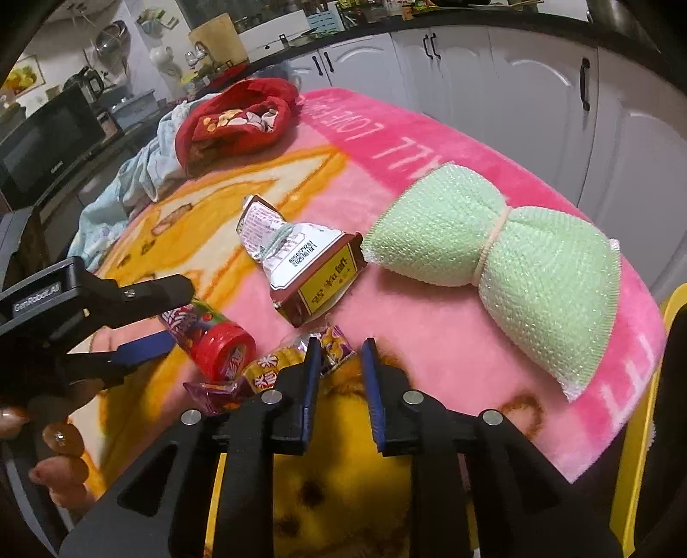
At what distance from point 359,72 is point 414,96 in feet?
1.119

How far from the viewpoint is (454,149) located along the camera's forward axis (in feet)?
0.680

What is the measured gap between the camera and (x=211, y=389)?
0.336ft

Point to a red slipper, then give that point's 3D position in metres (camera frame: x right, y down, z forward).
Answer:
(236, 125), at (-0.133, -0.199, 0.273)

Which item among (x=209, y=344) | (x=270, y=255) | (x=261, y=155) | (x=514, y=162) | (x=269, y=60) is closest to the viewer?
(x=209, y=344)

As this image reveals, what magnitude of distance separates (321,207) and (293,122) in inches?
11.79

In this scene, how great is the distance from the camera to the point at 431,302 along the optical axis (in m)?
0.128

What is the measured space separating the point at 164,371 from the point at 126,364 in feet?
0.102

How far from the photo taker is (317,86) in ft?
3.733

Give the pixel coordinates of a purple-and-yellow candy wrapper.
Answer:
[275, 369]

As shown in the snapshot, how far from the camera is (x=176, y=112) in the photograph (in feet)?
1.217

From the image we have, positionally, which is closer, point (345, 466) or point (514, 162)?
point (345, 466)

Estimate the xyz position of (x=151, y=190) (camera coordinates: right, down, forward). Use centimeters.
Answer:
(-36.9, -17.8, 39.1)

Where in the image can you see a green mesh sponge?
(503, 258)

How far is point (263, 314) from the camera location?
0.156 meters

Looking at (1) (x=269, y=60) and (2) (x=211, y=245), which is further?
(1) (x=269, y=60)

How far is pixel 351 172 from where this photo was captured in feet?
0.735

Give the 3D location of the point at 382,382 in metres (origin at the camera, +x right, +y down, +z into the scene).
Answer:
(0.015, 0.036, 0.090)

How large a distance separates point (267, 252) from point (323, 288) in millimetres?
49

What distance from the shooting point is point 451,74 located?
0.734 metres
